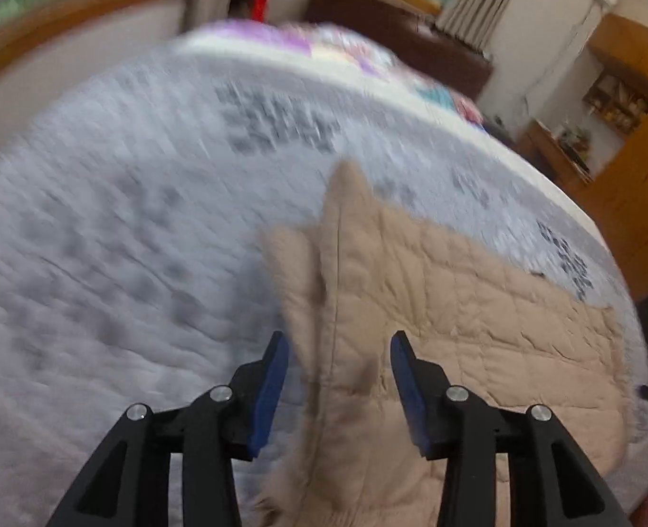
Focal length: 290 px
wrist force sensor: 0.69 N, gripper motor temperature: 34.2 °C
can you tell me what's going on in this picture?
a black gripper with blue-lined fingers is held over a tan quilted item lying on a bed with a grey patterned cover, with some wooden furniture in the background.

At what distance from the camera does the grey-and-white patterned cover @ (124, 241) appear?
18 centimeters.

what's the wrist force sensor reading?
0.69 N

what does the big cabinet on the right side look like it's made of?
it looks like it's made of wood.

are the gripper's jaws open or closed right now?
open

